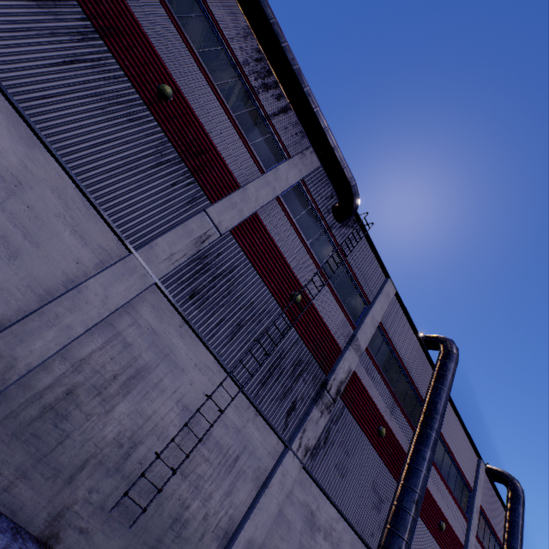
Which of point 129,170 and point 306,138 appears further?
point 306,138

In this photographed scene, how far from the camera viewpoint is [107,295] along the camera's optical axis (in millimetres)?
6625

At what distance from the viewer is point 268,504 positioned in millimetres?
8508

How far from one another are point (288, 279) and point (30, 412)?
26.1ft

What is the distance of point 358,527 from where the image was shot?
36.6 ft

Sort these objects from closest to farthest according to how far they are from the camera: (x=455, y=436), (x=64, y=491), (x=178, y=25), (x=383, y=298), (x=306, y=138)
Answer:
(x=64, y=491) < (x=178, y=25) < (x=306, y=138) < (x=383, y=298) < (x=455, y=436)

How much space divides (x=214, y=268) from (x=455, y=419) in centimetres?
1947

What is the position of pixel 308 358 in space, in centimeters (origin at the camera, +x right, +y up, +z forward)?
(132, -330, 1073)

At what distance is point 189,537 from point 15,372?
5.98 m

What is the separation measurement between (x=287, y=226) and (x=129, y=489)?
30.2ft

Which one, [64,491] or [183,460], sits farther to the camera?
[183,460]

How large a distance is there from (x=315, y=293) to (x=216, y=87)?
8.57 meters

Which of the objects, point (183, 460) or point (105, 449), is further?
point (183, 460)

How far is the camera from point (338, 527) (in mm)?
10461

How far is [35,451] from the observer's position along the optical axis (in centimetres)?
562

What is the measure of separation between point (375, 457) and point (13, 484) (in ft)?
41.7

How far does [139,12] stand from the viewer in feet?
27.5

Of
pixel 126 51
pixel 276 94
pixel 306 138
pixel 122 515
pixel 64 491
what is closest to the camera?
pixel 64 491

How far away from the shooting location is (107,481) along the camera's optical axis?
629cm

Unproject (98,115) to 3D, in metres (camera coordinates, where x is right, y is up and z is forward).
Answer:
(-4.66, 4.21, 7.26)

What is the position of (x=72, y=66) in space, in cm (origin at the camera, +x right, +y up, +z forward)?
(-518, 533, 704)

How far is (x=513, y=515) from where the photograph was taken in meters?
18.3

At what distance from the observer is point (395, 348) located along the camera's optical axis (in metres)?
14.8
